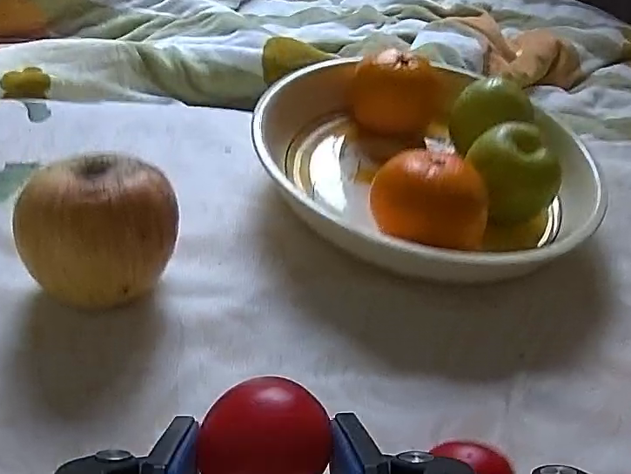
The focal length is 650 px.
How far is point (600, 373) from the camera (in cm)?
27.2
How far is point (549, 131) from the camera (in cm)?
36.8
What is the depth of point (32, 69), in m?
0.74
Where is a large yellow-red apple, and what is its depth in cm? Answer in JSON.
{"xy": [94, 227], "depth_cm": 24.8}
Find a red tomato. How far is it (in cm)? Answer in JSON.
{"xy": [264, 452], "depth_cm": 13.6}
